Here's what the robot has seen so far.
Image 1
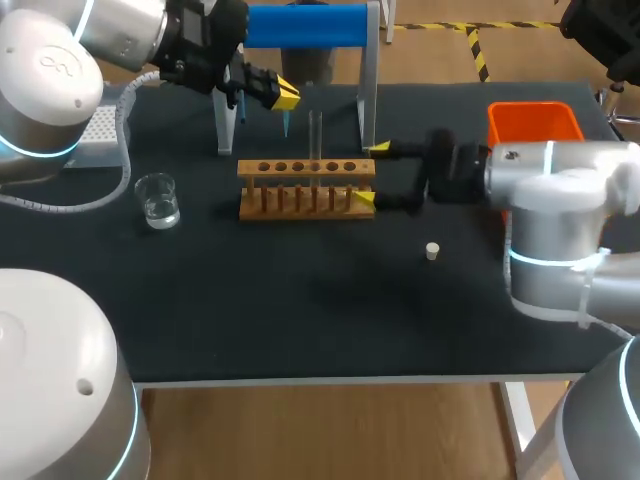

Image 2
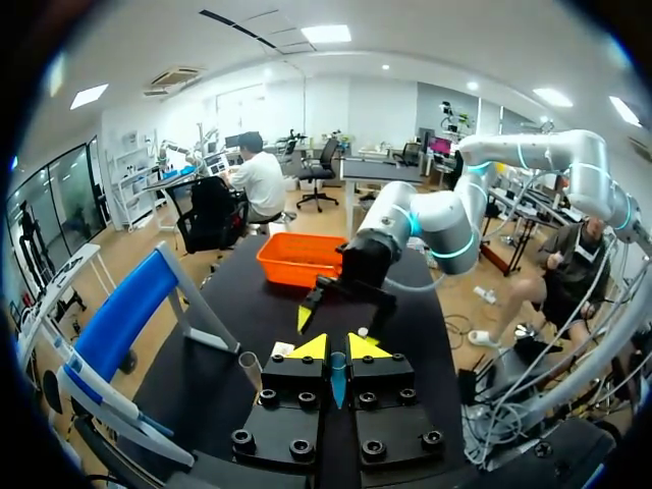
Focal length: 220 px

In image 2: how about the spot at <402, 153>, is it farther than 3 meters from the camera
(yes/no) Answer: Yes.
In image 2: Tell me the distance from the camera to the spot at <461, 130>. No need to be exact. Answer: Approx. 1.7 meters.
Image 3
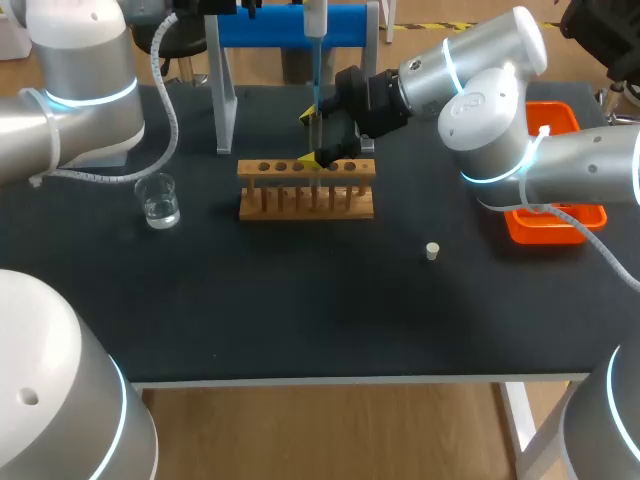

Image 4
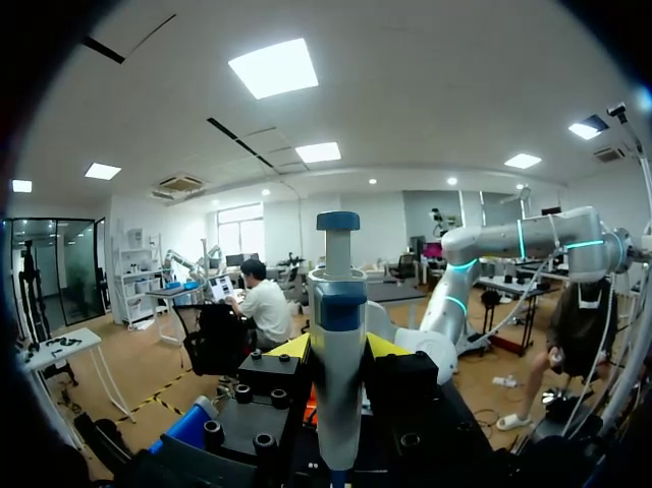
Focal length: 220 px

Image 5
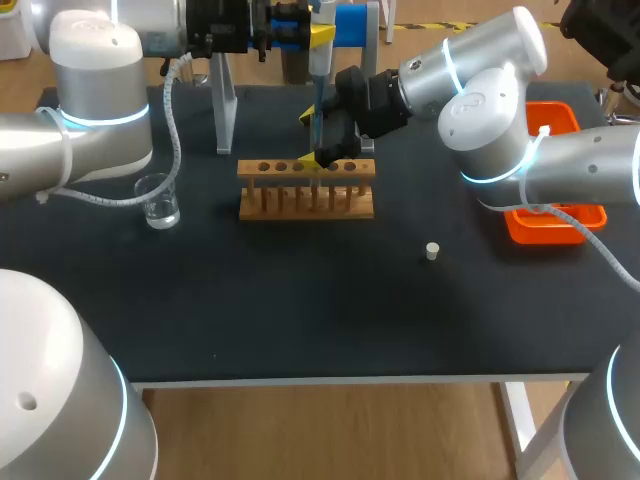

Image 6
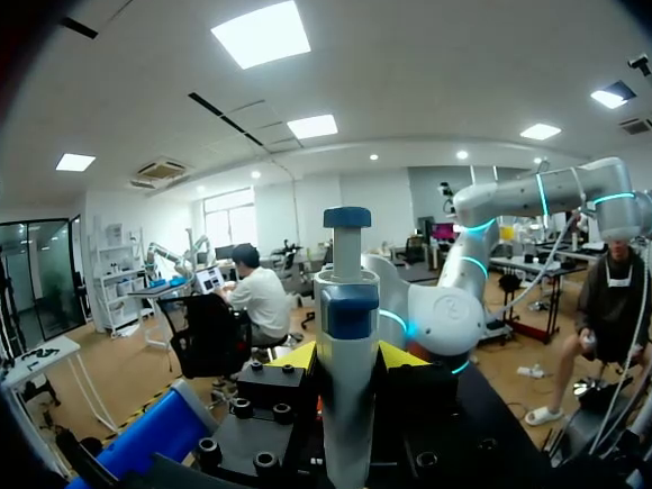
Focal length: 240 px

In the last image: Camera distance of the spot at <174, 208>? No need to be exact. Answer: Approx. 5.0 meters.
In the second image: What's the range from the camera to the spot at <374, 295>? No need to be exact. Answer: Approx. 0.3 meters.
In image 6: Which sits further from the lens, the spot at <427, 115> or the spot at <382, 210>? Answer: The spot at <382, 210>.
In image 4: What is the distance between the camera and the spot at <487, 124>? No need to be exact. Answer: Approx. 1.8 meters.
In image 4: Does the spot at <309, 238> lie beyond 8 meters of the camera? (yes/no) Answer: No.
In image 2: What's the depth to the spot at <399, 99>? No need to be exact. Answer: Approx. 3.9 meters.
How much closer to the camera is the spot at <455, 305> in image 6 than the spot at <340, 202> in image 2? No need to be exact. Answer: 3.0 meters.
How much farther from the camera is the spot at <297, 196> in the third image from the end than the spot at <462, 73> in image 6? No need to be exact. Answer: 3.6 meters.
